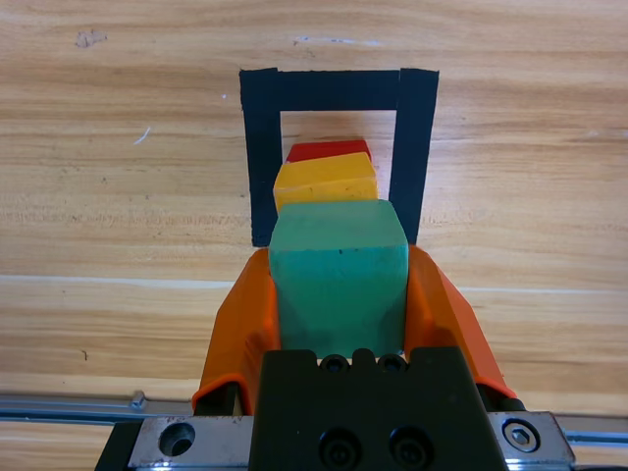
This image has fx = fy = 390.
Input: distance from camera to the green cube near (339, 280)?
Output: 12 centimeters
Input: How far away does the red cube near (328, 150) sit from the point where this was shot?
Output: 19 centimeters
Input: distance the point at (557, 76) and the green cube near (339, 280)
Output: 17 centimeters
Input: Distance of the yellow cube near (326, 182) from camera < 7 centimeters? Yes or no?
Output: no
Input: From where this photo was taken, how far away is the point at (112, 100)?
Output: 21 centimeters
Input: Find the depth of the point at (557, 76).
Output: 19 centimeters
